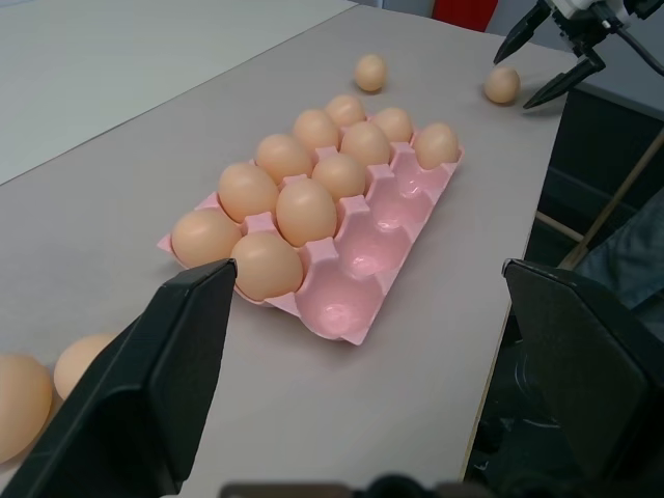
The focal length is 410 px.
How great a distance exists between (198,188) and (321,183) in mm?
111

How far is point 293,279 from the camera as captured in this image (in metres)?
0.23

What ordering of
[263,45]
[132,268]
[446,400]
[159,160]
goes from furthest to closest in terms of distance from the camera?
[263,45], [159,160], [132,268], [446,400]

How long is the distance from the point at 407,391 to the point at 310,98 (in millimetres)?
347

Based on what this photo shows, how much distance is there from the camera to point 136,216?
297mm

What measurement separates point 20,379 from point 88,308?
2.56 inches

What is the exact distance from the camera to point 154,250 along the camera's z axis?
0.904 ft

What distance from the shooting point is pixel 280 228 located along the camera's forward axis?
257mm

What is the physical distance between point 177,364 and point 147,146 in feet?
1.12

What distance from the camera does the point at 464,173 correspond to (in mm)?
374

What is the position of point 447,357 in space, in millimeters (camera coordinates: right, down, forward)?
(67, 62, 237)

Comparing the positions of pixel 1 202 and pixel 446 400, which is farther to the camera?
pixel 1 202

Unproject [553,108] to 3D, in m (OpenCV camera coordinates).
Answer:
(0.266, -0.172, 0.486)

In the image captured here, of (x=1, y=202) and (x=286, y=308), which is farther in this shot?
(x=1, y=202)

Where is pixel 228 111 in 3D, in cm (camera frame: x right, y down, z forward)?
(-10.6, -14.3, 41.7)

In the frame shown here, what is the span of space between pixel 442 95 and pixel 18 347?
0.47m

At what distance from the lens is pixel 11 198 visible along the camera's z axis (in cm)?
29.9

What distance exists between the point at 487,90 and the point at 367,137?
0.26 meters

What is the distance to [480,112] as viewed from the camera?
465 mm

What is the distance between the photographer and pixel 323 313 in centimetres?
24.7

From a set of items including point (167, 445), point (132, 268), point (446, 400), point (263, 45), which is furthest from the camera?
point (263, 45)

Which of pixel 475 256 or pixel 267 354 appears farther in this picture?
pixel 475 256

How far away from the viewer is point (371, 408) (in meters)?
0.21
